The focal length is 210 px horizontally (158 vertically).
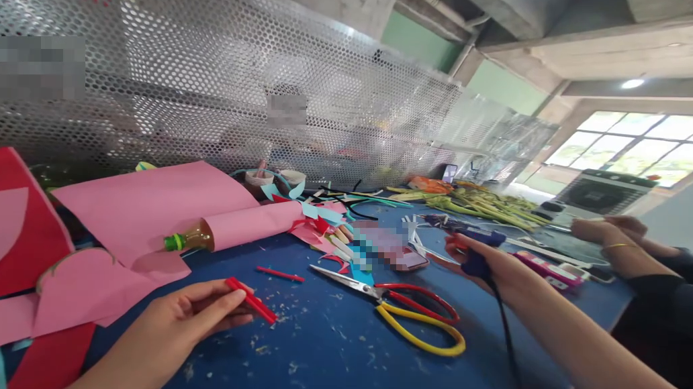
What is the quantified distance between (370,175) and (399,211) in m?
0.23

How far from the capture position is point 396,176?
2.915 ft

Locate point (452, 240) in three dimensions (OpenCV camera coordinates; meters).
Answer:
(0.160, 0.096, 0.378)

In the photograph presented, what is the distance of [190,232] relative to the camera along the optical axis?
261 millimetres

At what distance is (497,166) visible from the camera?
1.33 metres

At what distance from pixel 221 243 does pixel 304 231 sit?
0.533 ft

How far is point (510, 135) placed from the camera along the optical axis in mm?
1202

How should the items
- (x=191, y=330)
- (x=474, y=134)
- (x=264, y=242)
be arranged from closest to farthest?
(x=191, y=330), (x=264, y=242), (x=474, y=134)

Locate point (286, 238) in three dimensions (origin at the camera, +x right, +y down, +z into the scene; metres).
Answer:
(-0.108, 0.106, 0.370)

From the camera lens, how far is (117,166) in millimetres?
341

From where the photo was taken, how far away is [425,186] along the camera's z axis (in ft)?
3.03

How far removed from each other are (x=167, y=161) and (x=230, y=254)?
12.39 inches

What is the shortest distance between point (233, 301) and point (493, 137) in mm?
1336

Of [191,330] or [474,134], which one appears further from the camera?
[474,134]

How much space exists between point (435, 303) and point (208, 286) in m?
0.30

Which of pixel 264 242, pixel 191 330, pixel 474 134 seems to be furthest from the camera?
pixel 474 134

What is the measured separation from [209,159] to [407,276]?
59.7cm

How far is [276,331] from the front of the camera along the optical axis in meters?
0.22

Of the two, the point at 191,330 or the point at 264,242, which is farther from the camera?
the point at 264,242

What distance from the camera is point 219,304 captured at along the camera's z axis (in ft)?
0.56

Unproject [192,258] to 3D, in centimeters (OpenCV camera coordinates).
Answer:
(-21.3, 12.0, 26.2)

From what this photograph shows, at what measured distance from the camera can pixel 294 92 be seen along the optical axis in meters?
1.09
